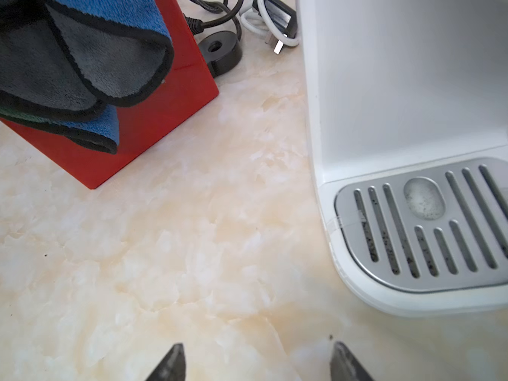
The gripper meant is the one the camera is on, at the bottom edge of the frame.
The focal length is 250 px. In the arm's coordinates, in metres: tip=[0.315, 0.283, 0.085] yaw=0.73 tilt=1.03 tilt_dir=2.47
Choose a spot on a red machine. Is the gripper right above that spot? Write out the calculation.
Red machine: at (188, 88)
Going straight down, the gripper lands at: (290, 369)
Offset right in the image ≈ -0.087 m
Offset up in the image ≈ 0.239 m
Image right, in the arm's axes = (cos(yaw), sin(yaw)) = (cos(0.73), sin(0.73)) = (0.745, 0.667)
Image up, in the arm's axes = (-sin(yaw), cos(yaw)) = (-0.667, 0.745)
Move = offset right * image right + offset up * image up = -0.087 * (0.745, 0.667) + 0.239 * (-0.667, 0.745) = (-0.224, 0.120) m
Target = tip + move = (0.315, 0.283) + (-0.224, 0.120) = (0.091, 0.403) m
Distance to move = sqrt((-0.224)^2 + 0.120^2) = 0.254 m
Lined up (within 0.02 m)? 0.254 >= 0.02, so no
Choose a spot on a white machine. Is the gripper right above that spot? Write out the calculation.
White machine: at (442, 231)
Going straight down, the gripper lands at: (290, 369)
Offset right in the image ≈ 0.096 m
Offset up in the image ≈ 0.063 m
Image right, in the arm's axes = (cos(yaw), sin(yaw)) = (cos(0.73), sin(0.73)) = (0.745, 0.667)
Image up, in the arm's axes = (-sin(yaw), cos(yaw)) = (-0.667, 0.745)
Move = offset right * image right + offset up * image up = 0.096 * (0.745, 0.667) + 0.063 * (-0.667, 0.745) = (0.029, 0.111) m
Target = tip + move = (0.315, 0.283) + (0.029, 0.111) = (0.344, 0.394) m
Distance to move = sqrt(0.029^2 + 0.111^2) = 0.115 m
Lined up (within 0.02 m)? 0.115 >= 0.02, so no
